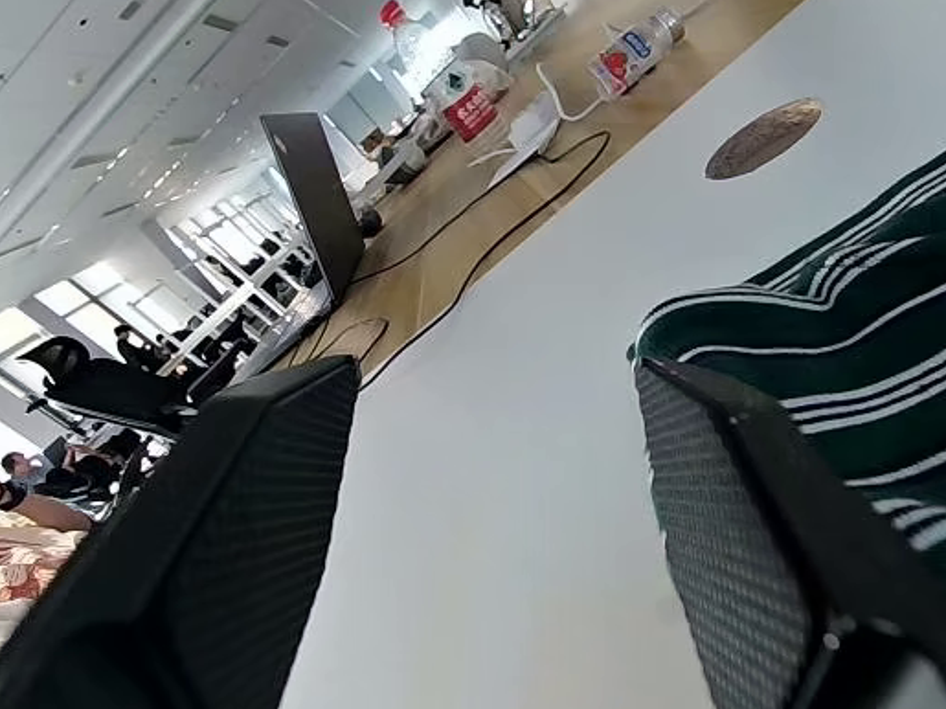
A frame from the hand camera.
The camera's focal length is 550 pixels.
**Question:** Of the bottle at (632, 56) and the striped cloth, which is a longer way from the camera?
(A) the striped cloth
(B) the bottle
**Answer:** B

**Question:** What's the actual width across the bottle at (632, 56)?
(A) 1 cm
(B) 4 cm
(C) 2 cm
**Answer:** B

